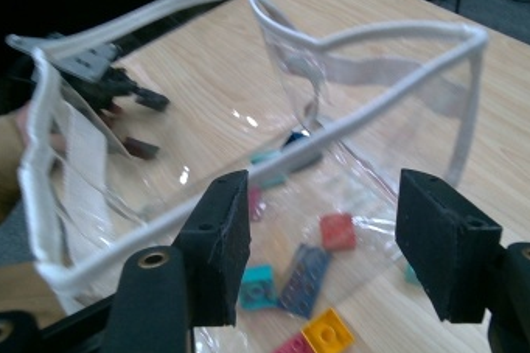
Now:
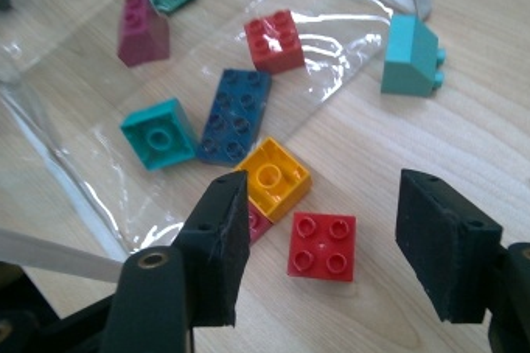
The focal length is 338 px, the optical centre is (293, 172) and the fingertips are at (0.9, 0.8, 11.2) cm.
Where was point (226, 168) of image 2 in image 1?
[295, 317]
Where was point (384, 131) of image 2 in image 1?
[405, 311]
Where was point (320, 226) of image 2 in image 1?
out of view
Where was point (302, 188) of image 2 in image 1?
[347, 347]
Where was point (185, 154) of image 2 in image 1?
[270, 303]
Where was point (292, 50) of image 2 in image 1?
[348, 238]
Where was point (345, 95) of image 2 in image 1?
[380, 278]
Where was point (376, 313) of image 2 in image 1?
out of view
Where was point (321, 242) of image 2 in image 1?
out of view
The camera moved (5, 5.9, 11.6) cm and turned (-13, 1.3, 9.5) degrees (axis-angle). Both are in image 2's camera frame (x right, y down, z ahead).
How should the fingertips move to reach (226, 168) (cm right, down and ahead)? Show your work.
Match in image 1: (295, 317)
Lens distortion: small
Corrected for the turn = (295, 317) rotated by (13, -1.3, -9.5) degrees = (304, 232)
Parallax in x = 304 − 226 = 78 px
Pixels from centre = 304 − 293 = 11 px
Depth = (focal length × move right − pixels from centre × move ahead) / parallax = (338 × 5 − 11 × 11.6) / 78 = (1690 − 127.6) / 78 = 1562.4 / 78 = 20.0 cm
Right of the camera = (x − centre x) × depth / focal length = (226 − 293) × 20.0 / 338 = -4.0 cm
Down from the camera = (y − centre y) × depth / focal length = (168 − 172) × 20.0 / 338 = -0.2 cm
From the fingertips = (right, down, depth) − fingertips = (-4.0, -0.2, 20.0) − (0.9, 0.8, 11.2) = (-4.9, -1.0, 8.8) cm
If I closed now, would that point be between the fingertips? no
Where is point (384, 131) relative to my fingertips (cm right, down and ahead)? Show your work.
Match in image 1: (405, 311)
Lens distortion: small
Corrected for the turn = (405, 311) rotated by (13, -1.3, -9.5) degrees = (404, 209)
Parallax in y = 209 − 131 = 78 px
Pixels from centre = 209 − 172 = 37 px
Depth = (focal length × move down − pixels from centre × move ahead) / parallax = (338 × 5.9 − 37 × 11.6) / 78 = (1994.2 − 429.2) / 78 = 1565 / 78 = 20.1 cm
Right of the camera = (x − centre x) × depth / focal length = (384 − 293) × 20.1 / 338 = 5.4 cm
Down from the camera = (y − centre y) × depth / focal length = (131 − 172) × 20.1 / 338 = -2.4 cm
From the fingertips = (right, down, depth) − fingertips = (5.4, -2.4, 20.1) − (0.9, 0.8, 11.2) = (4.5, -3.2, 8.9) cm
If I closed now, would that point be between the fingertips? no
